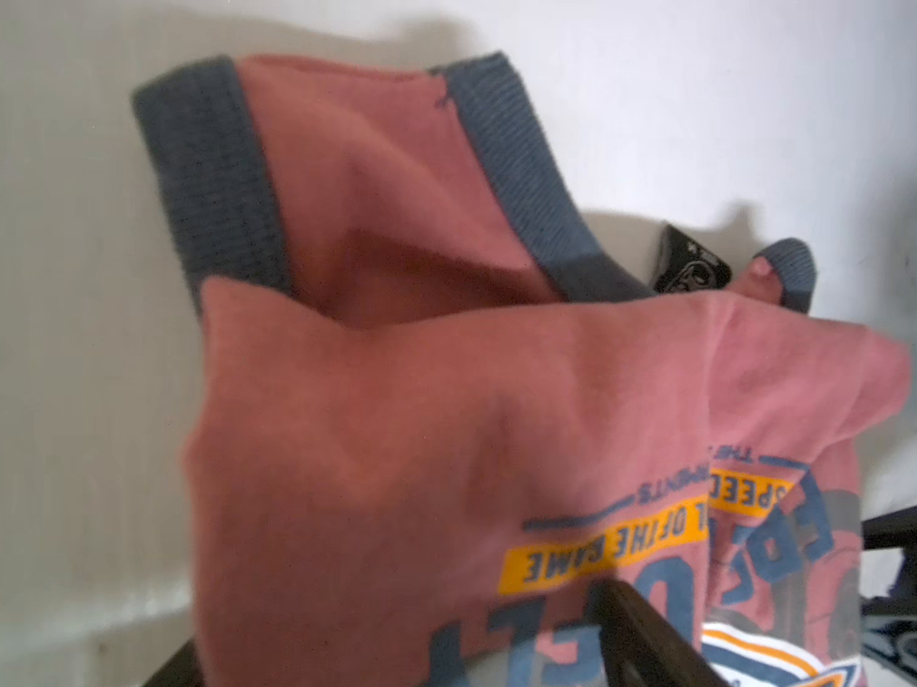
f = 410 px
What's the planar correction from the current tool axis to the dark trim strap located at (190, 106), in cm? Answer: 4.4 to the left, 9.4 up
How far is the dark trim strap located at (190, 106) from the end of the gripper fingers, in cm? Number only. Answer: 10.7
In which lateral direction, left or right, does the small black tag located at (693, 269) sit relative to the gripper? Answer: right
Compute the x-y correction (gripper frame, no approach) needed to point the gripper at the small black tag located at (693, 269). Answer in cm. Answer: 8.7 to the right, 5.4 up
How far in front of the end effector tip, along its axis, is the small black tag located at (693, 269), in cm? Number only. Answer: 7.5
